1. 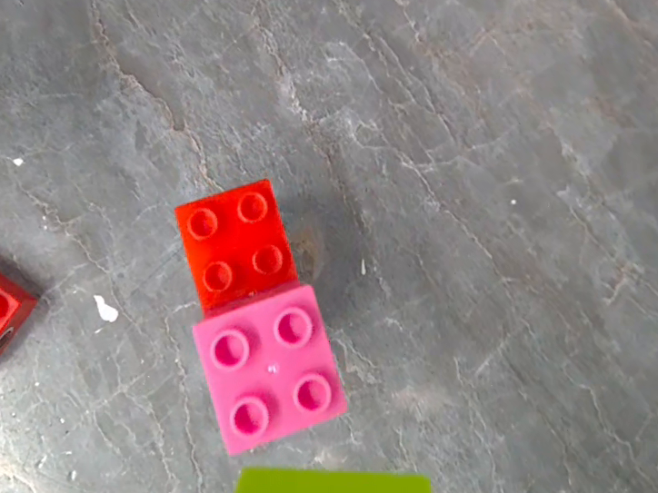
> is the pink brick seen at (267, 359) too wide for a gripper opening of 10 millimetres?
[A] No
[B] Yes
B
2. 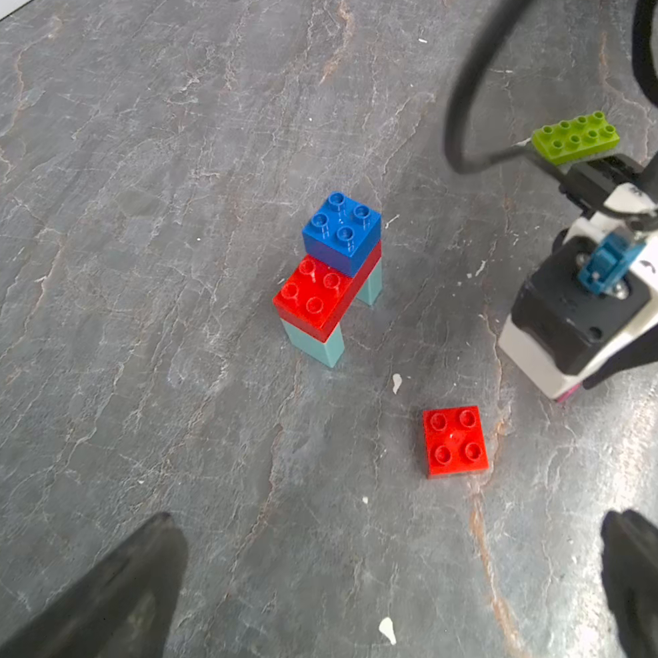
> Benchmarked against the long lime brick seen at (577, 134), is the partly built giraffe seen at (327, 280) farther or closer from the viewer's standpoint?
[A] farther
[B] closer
B
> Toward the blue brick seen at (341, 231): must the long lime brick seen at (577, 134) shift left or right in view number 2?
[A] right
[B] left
B
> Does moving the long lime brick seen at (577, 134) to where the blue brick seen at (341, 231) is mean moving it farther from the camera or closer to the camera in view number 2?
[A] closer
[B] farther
A
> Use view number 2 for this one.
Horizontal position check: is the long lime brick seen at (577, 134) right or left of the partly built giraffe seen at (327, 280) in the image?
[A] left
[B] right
B
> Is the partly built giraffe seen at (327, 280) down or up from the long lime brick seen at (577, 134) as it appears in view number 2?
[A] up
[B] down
B
